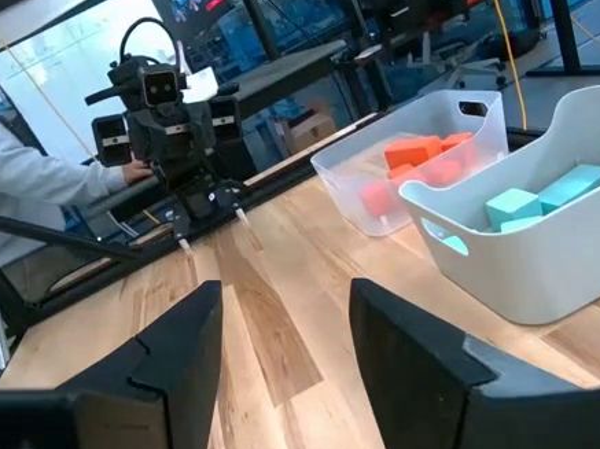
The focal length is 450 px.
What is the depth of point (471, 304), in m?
0.343
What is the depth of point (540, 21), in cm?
397.6
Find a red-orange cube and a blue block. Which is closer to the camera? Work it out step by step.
Red-orange cube: at (408, 151), depth ≈ 55.3 cm
Blue block: at (588, 176), depth ≈ 37.9 cm
Comparison: 37.9 < 55.3
Closer: blue block
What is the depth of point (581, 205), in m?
0.257
